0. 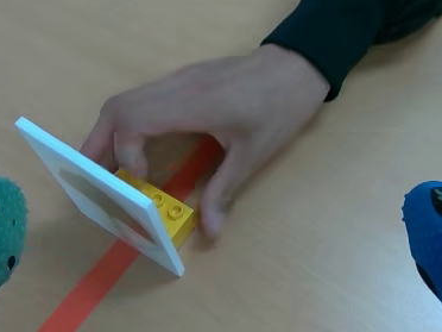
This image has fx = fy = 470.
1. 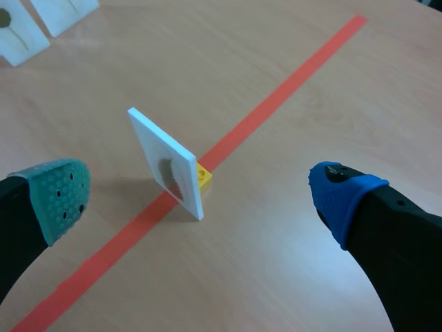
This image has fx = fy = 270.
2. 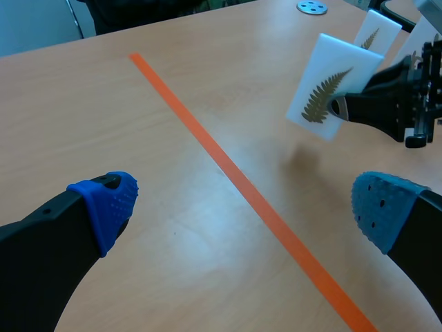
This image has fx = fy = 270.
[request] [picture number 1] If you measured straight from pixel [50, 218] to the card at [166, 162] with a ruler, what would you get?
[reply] About 11.9 centimetres apart.
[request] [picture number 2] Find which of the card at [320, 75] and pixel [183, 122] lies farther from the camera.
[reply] It's pixel [183, 122].
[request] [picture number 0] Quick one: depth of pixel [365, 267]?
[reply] About 29.2 centimetres from the camera.
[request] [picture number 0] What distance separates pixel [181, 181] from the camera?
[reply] It's about 34.0 centimetres away.
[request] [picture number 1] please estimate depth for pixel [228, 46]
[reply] That's 37.8 centimetres.
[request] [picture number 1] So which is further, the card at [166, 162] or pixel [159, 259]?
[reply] Pixel [159, 259] is farther.
